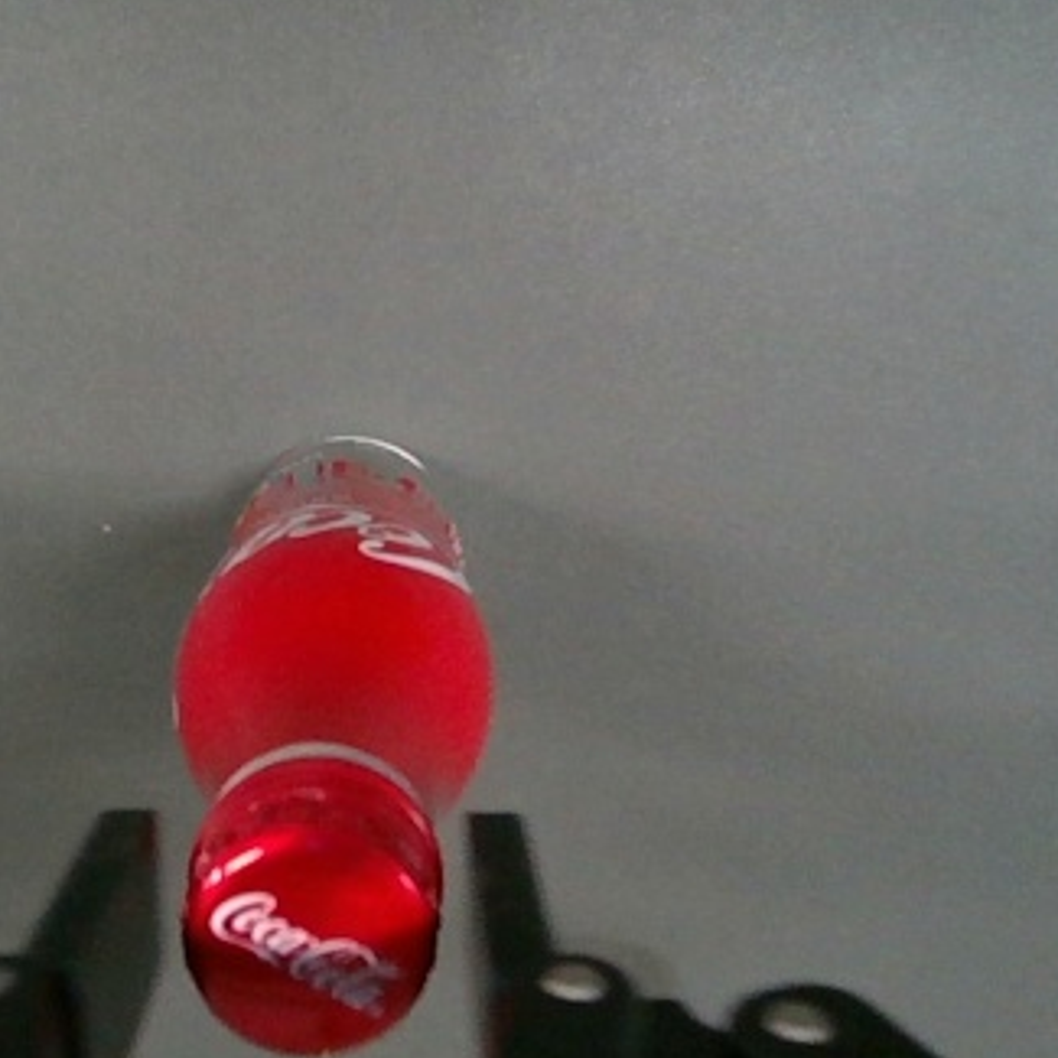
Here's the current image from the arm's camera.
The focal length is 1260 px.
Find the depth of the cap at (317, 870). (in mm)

Somewhere near 127 millimetres.

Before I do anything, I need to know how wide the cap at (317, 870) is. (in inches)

Close to 1.0 inches.

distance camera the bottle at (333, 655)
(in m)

Roughly 0.176 metres.

